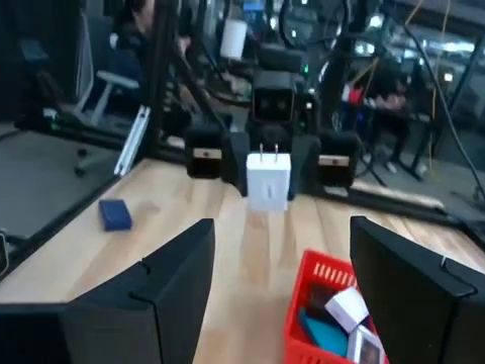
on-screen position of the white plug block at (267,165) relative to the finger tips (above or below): above
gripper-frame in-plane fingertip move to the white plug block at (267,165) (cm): 0.3 to the left / 3.0 down
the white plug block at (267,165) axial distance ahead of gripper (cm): 16.5
